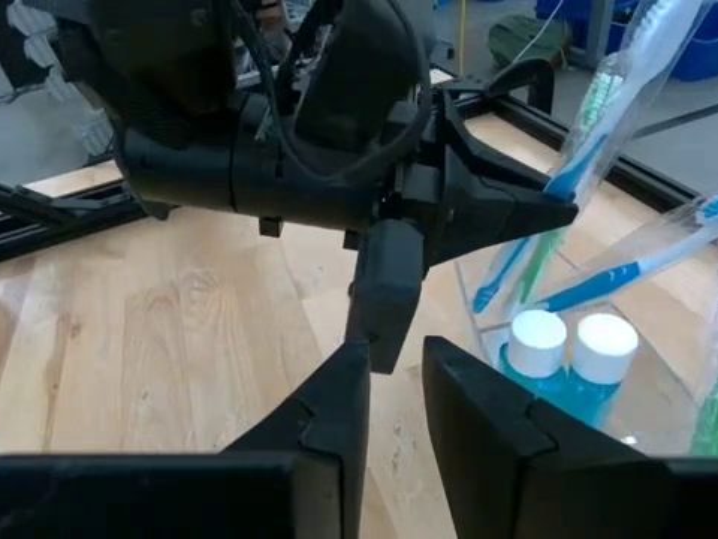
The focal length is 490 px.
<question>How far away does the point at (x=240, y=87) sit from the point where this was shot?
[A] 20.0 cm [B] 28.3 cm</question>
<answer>A</answer>
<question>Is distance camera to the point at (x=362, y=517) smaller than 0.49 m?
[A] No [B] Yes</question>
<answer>B</answer>
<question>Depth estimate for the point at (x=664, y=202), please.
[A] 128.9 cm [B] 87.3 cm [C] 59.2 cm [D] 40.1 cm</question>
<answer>D</answer>
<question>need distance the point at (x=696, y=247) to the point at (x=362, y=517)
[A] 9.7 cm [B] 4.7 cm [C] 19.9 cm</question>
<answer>C</answer>
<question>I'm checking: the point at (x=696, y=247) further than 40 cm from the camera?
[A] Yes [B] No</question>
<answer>B</answer>
